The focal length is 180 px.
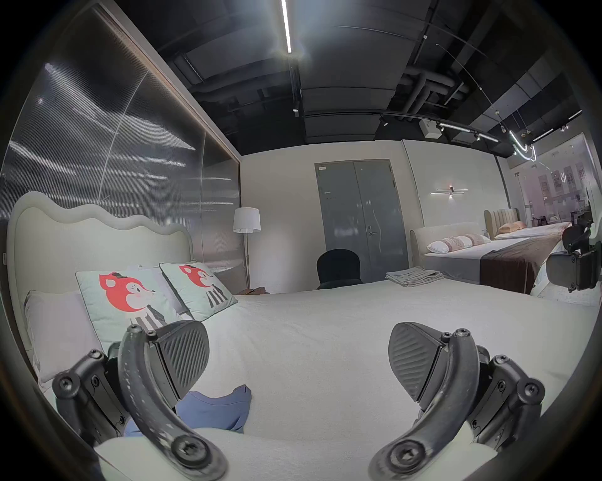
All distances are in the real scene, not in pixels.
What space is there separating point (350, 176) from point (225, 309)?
2796 mm

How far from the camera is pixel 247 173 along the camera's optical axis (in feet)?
9.894

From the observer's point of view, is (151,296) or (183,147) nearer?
(151,296)

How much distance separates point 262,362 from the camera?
416 millimetres

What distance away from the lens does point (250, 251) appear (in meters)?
2.852

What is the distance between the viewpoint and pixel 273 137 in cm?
304.1

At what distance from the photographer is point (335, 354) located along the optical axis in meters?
0.428

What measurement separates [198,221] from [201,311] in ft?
4.004

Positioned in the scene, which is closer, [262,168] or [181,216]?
[181,216]

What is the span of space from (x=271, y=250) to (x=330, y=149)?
2.076 metres

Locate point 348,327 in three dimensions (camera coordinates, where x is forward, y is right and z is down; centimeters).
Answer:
(59.0, 17.4, 32.2)

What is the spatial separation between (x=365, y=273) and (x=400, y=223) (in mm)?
1077

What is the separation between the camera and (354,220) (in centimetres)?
285.8

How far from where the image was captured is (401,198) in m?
2.826

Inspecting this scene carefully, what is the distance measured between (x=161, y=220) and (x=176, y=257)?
0.330 m

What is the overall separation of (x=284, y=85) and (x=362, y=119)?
1515mm

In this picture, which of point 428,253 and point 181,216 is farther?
point 428,253

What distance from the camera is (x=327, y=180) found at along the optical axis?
9.595ft

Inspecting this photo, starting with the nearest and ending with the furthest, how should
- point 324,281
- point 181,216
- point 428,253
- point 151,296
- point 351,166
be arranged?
point 151,296 → point 181,216 → point 324,281 → point 428,253 → point 351,166

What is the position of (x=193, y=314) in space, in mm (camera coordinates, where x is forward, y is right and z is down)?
(743, -544, 377)

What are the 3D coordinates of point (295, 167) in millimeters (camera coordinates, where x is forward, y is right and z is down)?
(2969, -99, -1273)

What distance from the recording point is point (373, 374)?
0.308m

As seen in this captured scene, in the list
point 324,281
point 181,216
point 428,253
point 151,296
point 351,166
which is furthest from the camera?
point 351,166
